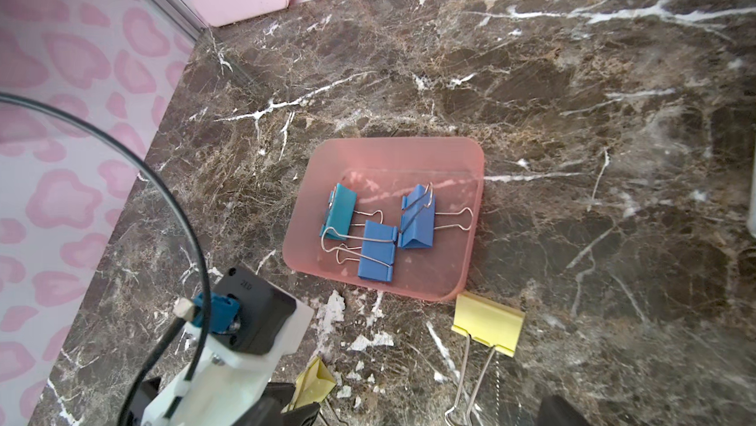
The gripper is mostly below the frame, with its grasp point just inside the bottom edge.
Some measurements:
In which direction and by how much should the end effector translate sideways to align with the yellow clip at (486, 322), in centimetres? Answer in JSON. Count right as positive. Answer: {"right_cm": 6.1}
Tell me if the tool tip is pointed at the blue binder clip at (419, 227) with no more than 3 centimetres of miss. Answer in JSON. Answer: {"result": true}
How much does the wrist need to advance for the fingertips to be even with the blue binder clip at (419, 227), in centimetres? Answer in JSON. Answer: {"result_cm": 18.5}
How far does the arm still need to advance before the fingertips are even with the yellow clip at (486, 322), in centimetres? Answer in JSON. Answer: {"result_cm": 11.7}
